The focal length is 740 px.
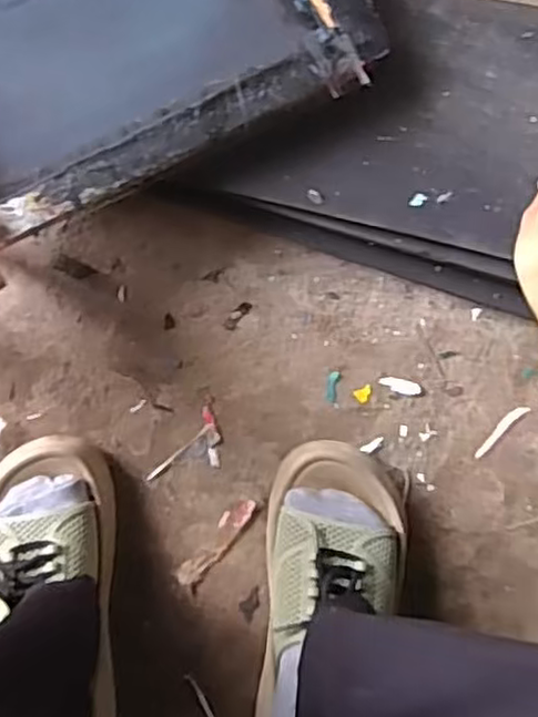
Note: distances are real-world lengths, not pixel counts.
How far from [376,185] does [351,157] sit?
0.028 m

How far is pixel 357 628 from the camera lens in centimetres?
48.3

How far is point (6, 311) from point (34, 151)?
13.9cm

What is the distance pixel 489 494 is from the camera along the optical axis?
2.015 feet

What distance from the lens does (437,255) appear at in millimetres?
548

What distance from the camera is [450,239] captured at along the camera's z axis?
0.535 m

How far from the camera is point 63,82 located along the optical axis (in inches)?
20.73

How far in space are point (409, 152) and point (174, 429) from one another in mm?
284

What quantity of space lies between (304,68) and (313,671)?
0.396m

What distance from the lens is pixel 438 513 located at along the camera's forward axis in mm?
615

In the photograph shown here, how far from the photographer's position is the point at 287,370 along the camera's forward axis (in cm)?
60.4

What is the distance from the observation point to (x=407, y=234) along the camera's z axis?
1.775 ft

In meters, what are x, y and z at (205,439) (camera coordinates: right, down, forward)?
(-0.052, 0.061, 0.603)

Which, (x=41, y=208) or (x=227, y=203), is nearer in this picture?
(x=41, y=208)

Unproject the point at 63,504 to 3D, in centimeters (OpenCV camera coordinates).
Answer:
(-15.6, 10.7, 57.0)

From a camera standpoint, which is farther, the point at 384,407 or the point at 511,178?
the point at 384,407

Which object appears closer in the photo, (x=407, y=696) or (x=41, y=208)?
(x=407, y=696)

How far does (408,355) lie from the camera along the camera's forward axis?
608 mm

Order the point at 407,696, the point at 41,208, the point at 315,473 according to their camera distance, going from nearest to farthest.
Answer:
the point at 407,696
the point at 41,208
the point at 315,473

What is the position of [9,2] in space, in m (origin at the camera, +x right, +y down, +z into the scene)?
(-0.195, -0.268, 0.510)

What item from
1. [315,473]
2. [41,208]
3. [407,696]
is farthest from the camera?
[315,473]

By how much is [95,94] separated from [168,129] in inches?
3.34

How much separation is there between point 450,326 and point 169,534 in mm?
280
